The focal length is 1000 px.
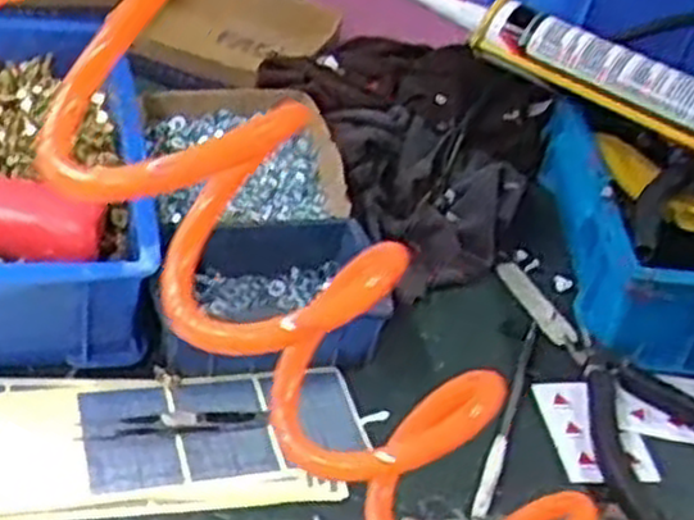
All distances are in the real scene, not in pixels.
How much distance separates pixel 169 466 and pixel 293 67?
0.372 m

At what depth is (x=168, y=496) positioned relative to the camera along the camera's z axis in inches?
21.05

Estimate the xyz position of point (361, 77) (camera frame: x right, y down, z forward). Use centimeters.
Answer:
(1.1, -14.9, 82.9)

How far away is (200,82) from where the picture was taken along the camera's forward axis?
33.86 inches

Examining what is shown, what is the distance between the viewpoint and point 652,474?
0.604m

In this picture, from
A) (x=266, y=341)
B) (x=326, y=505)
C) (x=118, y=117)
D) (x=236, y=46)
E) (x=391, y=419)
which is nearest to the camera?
(x=266, y=341)

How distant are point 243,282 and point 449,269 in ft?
0.489

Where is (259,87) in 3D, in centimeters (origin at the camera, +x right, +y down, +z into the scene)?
(-6.9, -13.6, 79.8)

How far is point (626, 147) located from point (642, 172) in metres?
0.021

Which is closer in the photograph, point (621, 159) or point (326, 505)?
point (326, 505)

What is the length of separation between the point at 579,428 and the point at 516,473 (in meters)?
0.063

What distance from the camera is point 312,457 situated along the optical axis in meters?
0.289

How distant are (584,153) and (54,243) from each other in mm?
390

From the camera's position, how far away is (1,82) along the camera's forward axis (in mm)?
738

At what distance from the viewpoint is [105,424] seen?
0.560m

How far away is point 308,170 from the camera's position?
0.761 meters

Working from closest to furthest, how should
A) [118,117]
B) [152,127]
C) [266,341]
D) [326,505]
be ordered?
[266,341]
[326,505]
[118,117]
[152,127]

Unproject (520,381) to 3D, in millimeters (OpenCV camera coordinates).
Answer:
(112, 79, 653)

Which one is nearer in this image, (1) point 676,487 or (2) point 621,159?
(1) point 676,487

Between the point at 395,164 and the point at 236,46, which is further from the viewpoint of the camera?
the point at 236,46

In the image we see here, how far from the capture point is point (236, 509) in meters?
0.537

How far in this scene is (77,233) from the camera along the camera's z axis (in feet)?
1.852

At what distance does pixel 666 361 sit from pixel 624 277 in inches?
3.22
